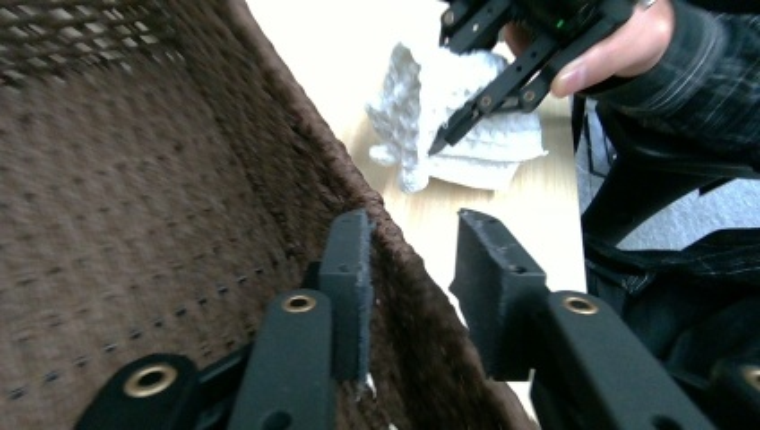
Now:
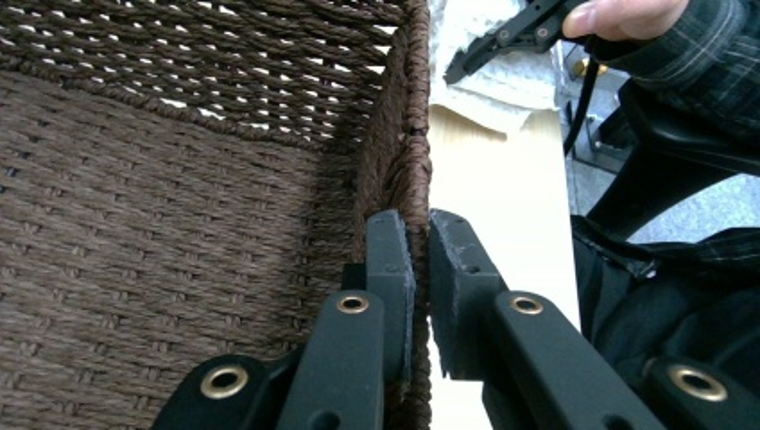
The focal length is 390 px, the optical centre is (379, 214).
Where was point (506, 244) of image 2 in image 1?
hidden
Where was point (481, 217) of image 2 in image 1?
hidden
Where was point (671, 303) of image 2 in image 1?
[666, 319]
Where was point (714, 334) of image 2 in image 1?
[708, 349]
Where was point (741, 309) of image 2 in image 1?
[734, 323]
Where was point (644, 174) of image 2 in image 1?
[636, 191]
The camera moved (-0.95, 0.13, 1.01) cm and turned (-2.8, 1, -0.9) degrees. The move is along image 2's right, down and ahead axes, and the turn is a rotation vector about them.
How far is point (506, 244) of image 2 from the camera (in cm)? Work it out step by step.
Same point in image 1: hidden, so can't triangulate
Depth ≈ 26.2 cm
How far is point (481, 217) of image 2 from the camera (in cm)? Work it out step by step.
Same point in image 1: hidden, so can't triangulate
Depth ≈ 26.8 cm
